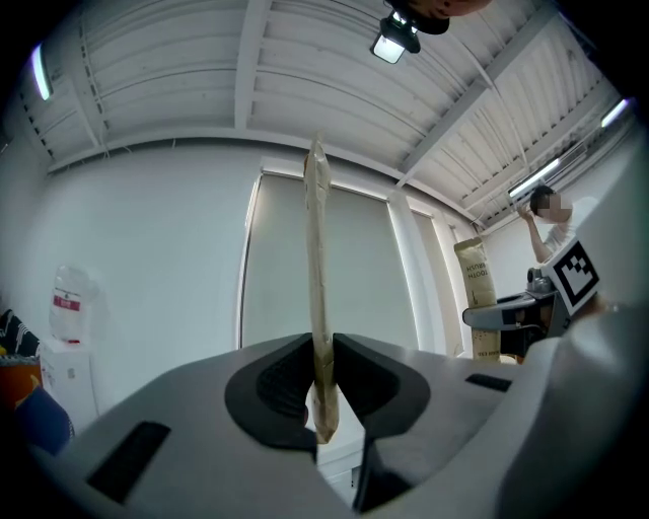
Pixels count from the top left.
From where the picture was taken, the surface at (380, 194) is about 6.1 feet away.
From where the picture was taken, the surface at (287, 201) is about 4.5 feet away.
From where the picture was taken, the surface at (224, 156) is about 3.7 feet away.
From where the picture was taken, the surface at (441, 282) is about 6.1 feet away.
